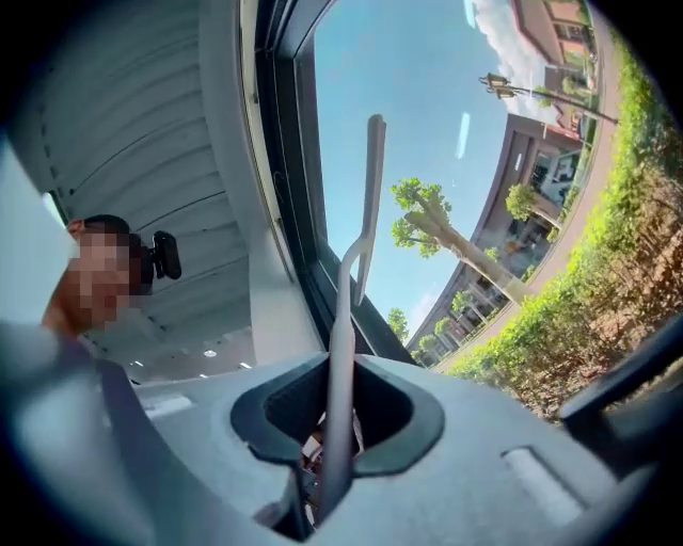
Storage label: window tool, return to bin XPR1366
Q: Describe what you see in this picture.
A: A fisheye view shows a grey tool with a long handle and a flat blade rising from a pale gripper, in front of a large window. A person with a blurred face is on the left under a ribbed ceiling. Outside there are trees, greenery, buildings and a blue sky.
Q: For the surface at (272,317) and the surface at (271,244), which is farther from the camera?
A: The surface at (271,244)
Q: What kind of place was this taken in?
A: It was taken indoors, next to a large window that looks out on trees and buildings.
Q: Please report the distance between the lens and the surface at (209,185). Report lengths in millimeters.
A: 973 millimetres
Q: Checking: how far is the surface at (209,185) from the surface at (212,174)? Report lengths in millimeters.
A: 90 millimetres
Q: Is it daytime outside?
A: Yes, it's daytime.
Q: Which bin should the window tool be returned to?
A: The window tool should be returned to bin XPR1366.
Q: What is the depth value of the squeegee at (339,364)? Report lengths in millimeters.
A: 93 millimetres
